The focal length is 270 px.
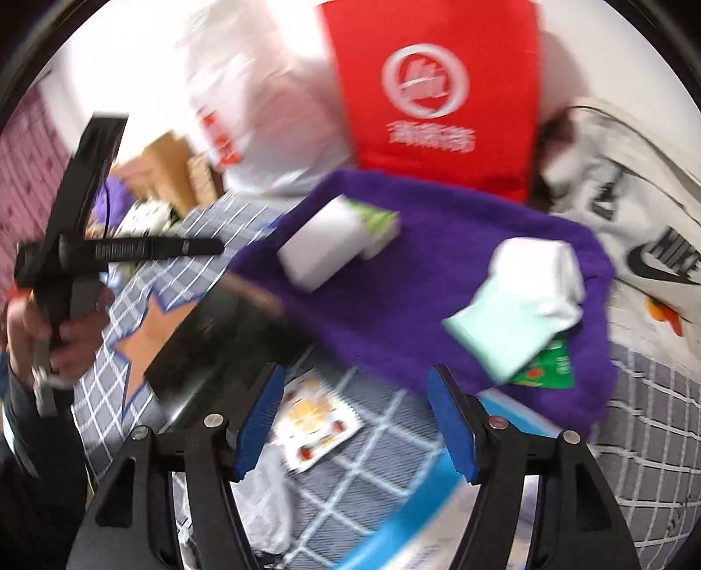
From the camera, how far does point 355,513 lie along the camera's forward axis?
14.4 centimetres

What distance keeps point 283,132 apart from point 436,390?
1.100 feet

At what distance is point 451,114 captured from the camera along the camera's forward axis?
8.51 inches

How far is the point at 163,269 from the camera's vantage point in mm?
347

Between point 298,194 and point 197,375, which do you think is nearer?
point 197,375

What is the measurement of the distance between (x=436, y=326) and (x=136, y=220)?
58.83 inches

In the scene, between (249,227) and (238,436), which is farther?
(249,227)

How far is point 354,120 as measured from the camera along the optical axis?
0.952 feet

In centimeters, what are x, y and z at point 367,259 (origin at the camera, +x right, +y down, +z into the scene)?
(1.1, -3.9, 27.0)

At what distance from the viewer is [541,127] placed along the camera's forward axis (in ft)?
0.73

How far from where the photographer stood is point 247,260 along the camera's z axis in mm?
257

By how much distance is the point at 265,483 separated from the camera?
164 mm

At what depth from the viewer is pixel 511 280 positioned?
7.44 inches

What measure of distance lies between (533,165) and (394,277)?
0.685ft

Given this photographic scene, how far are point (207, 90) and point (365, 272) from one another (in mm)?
313

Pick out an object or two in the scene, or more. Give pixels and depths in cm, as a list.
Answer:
- towel [416,272]: 25.3 cm
- sticker sheet [316,421]: 18.5 cm
- dark box [210,333]: 17.9 cm
- checked cloth [386,439]: 17.4 cm

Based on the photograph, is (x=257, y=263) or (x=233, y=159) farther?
(x=233, y=159)

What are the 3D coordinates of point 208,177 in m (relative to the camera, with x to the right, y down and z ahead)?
(-0.450, -0.369, 0.673)
